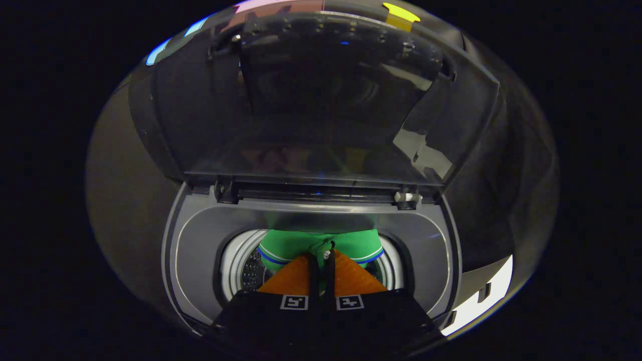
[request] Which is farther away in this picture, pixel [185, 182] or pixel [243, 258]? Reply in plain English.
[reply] The farther one is pixel [243, 258].
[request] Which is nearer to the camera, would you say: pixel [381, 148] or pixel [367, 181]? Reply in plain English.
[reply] I'd say pixel [381, 148].
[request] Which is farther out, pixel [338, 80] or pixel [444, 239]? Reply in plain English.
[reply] Pixel [444, 239], by depth.
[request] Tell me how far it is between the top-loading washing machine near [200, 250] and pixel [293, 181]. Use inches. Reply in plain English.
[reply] Somewhere around 6.2 in.
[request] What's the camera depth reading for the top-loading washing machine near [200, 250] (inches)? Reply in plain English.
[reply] 5.7 in, roughly.
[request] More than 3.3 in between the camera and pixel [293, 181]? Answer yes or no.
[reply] Yes
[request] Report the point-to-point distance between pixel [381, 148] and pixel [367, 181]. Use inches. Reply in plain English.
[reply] They're about 2.0 in apart.
